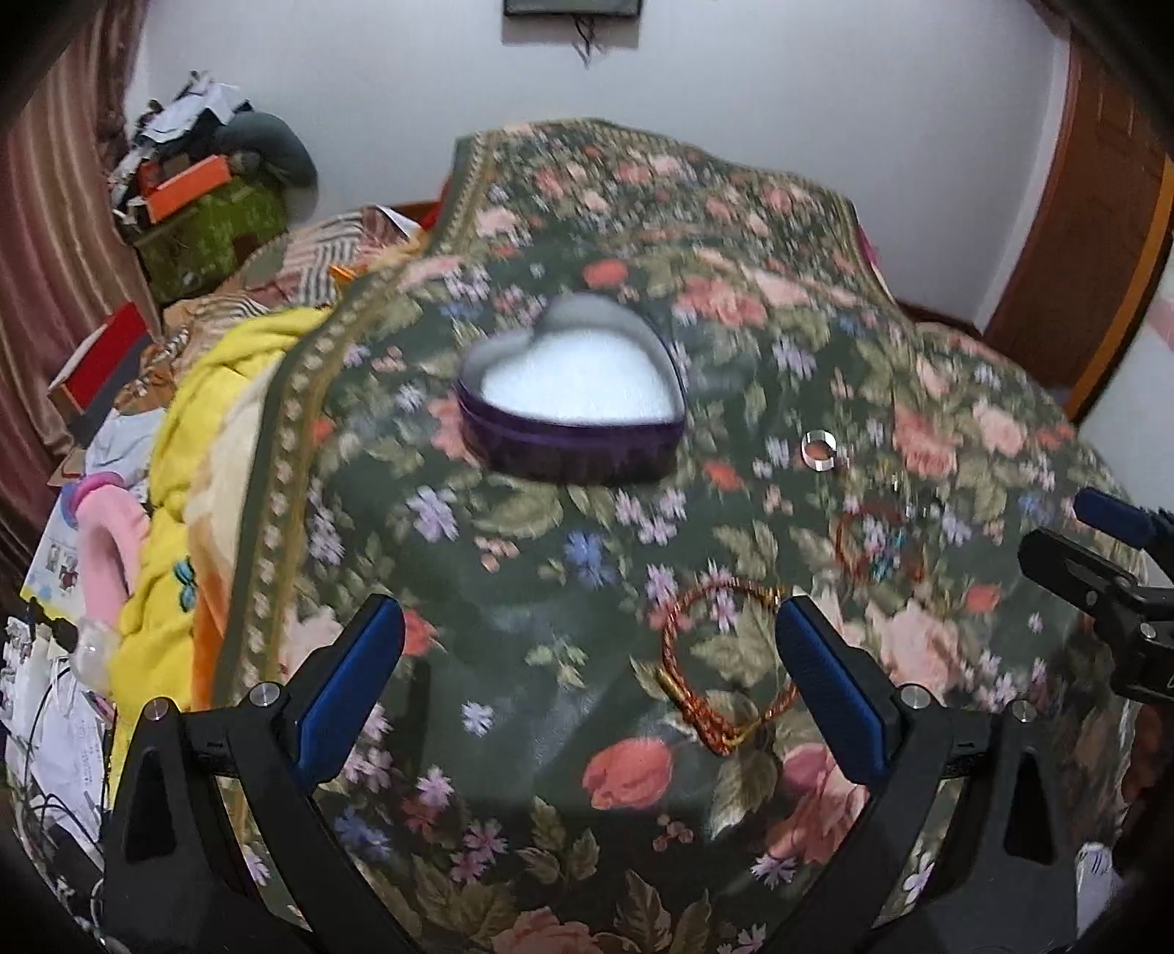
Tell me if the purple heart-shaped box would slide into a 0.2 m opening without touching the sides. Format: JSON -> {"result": true}
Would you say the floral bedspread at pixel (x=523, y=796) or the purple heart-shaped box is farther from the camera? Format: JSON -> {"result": "purple heart-shaped box"}
